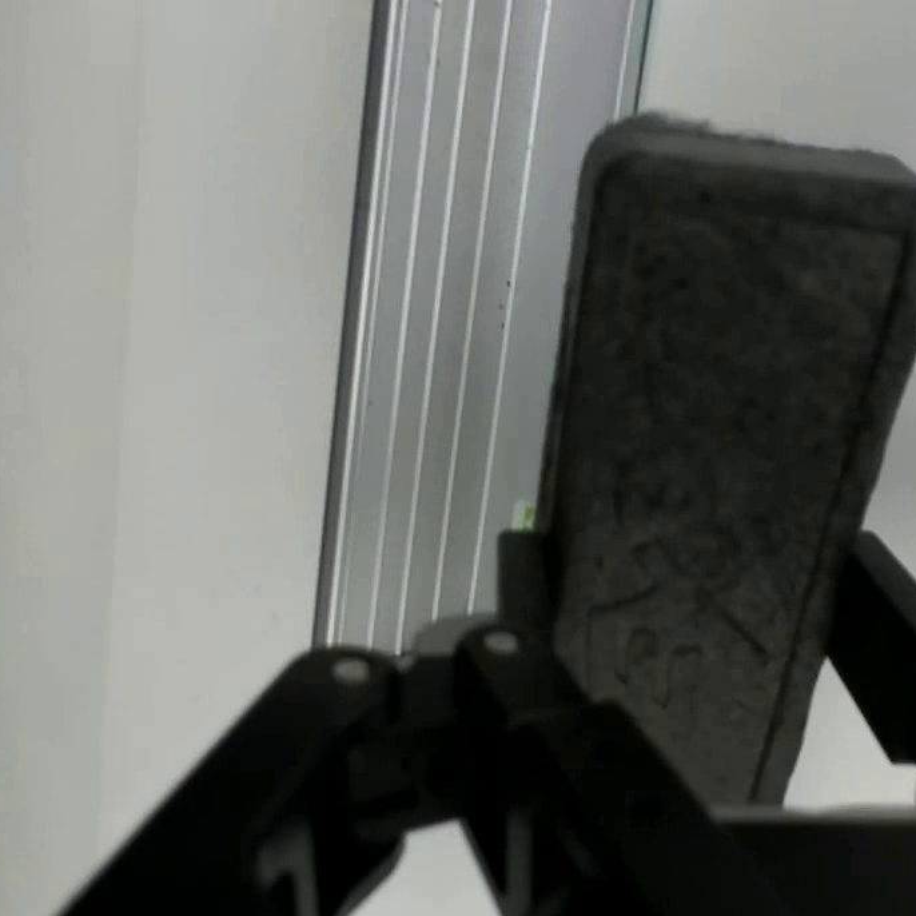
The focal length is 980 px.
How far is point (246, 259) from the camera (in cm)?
39.7
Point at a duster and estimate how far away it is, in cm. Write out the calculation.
Location: (737, 374)
Opposite edges: (548, 438), (870, 491)
Apparent span = √((870 − 548)² + (491 − 438)²) = 326 px
Actual span ≈ 5.2 cm
Depth = focal length × actual span ÷ apparent span = 980 × 5.2 ÷ 326 = 15.6 cm
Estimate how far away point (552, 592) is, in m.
0.167
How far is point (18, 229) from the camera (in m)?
0.547
